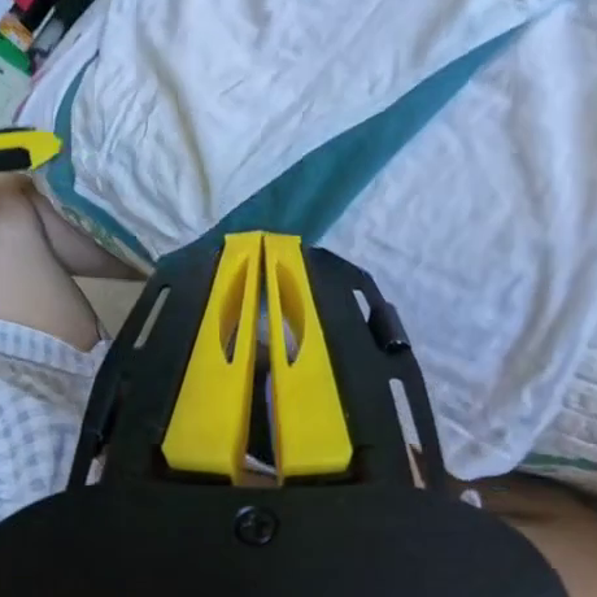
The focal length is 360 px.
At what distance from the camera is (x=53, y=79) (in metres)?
0.316

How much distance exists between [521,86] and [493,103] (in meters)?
0.017

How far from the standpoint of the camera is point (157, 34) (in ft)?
0.800

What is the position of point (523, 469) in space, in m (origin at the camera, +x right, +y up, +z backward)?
(0.114, -0.089, -0.158)

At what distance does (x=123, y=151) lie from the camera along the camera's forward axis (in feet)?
0.749

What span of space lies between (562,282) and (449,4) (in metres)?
0.159

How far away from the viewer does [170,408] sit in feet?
0.224

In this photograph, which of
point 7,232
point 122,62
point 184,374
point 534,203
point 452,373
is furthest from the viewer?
point 7,232

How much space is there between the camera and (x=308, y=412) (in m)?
0.070

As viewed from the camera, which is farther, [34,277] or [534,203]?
[34,277]

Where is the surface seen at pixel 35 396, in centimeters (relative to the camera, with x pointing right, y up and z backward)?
(-21.8, -9.0, -25.4)

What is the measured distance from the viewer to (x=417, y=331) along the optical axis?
5.74 inches

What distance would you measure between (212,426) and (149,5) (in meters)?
0.393

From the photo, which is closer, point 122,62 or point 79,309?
point 122,62

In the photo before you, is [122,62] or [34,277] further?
[34,277]

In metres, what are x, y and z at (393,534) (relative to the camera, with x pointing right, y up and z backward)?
(0.015, -0.036, -0.050)

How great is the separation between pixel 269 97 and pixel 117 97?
6.08 inches

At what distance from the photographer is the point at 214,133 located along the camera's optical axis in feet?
0.619

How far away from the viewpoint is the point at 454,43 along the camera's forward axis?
0.481 ft

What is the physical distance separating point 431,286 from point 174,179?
0.513 ft

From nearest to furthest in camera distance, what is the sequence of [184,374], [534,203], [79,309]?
[184,374] → [534,203] → [79,309]

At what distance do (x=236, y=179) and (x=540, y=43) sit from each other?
0.565 feet

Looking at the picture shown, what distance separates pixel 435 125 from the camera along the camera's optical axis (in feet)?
0.474
